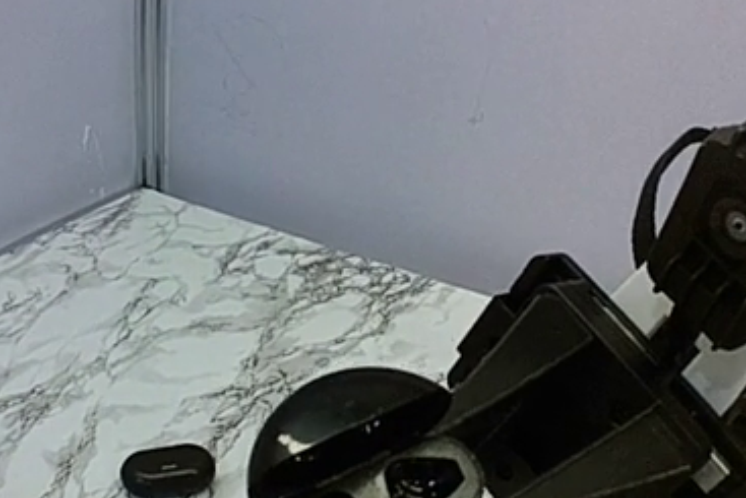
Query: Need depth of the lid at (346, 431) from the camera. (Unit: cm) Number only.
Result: 12.8
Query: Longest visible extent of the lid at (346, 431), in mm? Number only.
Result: 41
